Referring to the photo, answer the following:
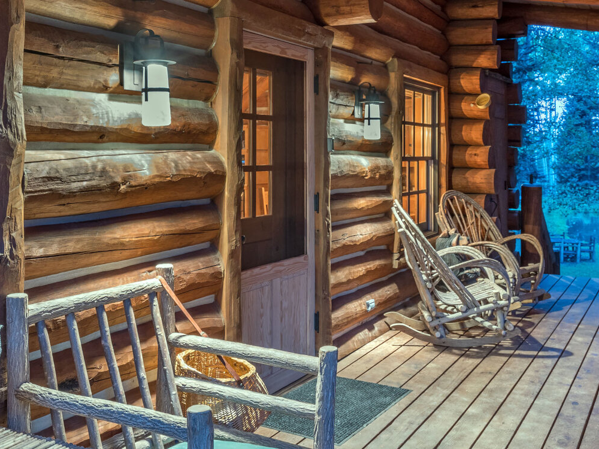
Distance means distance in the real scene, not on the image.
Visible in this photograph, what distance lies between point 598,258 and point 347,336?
13.4 meters

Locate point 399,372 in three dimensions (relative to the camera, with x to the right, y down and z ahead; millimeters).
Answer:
(619, 913, 4399)

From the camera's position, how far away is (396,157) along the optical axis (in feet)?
18.9

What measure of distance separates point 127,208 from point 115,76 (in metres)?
0.54

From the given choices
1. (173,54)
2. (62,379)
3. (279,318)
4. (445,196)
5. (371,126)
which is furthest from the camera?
(445,196)

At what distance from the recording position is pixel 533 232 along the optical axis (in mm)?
8071

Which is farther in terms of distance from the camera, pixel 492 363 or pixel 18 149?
pixel 492 363

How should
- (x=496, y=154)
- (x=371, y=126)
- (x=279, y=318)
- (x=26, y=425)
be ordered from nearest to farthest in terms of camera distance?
(x=26, y=425)
(x=279, y=318)
(x=371, y=126)
(x=496, y=154)

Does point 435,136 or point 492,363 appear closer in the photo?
point 492,363

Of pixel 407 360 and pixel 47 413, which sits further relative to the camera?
pixel 407 360

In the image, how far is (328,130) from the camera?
4.53m

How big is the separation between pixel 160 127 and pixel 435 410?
199 cm

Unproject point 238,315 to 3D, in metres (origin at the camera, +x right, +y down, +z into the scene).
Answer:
(-0.31, 0.46, 3.65)

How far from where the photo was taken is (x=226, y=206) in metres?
3.53

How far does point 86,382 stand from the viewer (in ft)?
7.54

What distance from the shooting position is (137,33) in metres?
2.89

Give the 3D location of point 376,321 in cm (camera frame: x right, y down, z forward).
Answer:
(60, 76, 557)

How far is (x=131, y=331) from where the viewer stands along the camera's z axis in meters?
2.53

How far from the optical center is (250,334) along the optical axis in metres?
3.99

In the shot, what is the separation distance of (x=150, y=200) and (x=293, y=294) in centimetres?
151

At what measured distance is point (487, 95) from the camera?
6.74 metres

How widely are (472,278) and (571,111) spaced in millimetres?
11343

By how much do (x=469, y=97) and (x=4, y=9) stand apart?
533 cm
